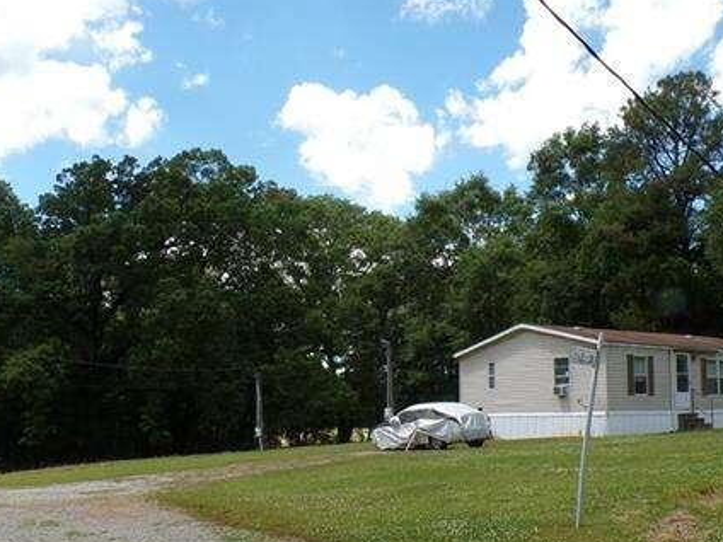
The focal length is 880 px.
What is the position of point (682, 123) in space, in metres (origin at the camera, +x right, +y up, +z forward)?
(16.86, 7.72, 45.36)

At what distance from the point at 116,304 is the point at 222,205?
7135mm

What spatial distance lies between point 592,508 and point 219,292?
3471 cm

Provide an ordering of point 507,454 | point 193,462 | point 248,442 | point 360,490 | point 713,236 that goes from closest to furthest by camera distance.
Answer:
1. point 360,490
2. point 507,454
3. point 193,462
4. point 713,236
5. point 248,442

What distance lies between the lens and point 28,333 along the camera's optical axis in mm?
43053

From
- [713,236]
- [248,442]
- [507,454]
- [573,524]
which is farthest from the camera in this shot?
[248,442]

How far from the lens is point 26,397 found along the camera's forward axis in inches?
1597

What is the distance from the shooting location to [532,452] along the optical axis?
19.0m

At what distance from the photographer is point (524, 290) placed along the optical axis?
43.3 m

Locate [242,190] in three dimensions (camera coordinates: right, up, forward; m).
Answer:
(-6.28, 4.27, 48.54)

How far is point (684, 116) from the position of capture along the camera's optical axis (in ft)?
149

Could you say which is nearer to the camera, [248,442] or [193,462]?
[193,462]

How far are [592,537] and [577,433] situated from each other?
696 inches

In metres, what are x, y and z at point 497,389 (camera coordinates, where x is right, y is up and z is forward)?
(4.54, -3.97, 28.84)

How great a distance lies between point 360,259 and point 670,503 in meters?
42.0

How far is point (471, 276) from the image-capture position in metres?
44.0

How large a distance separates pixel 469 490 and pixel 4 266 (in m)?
36.9

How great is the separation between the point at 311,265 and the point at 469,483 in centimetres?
3717

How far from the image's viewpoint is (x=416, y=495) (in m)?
12.6

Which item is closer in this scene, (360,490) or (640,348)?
(360,490)

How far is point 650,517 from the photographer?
30.5 feet

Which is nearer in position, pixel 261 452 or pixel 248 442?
pixel 261 452

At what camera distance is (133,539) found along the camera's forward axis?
10376 millimetres
